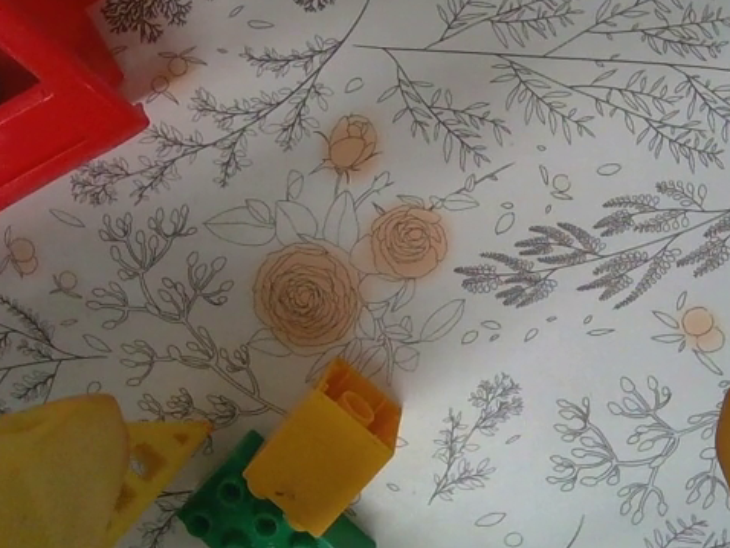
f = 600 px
Edge to edge, how wide is the orange-yellow brick at (335,441)? -> About 0.032 meters
distance camera the orange-yellow brick at (335,441) -> About 0.184 meters
how long is the thing, the orange-yellow brick at (335,441) -> About 0.048 meters
